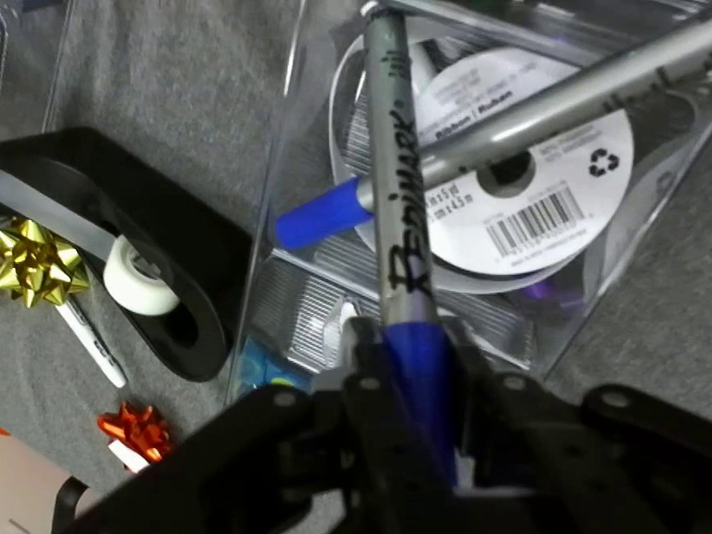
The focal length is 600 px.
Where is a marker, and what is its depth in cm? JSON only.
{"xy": [412, 329], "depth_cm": 15.4}
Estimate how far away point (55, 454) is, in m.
0.579
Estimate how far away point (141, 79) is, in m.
0.309
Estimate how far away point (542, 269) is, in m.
0.229
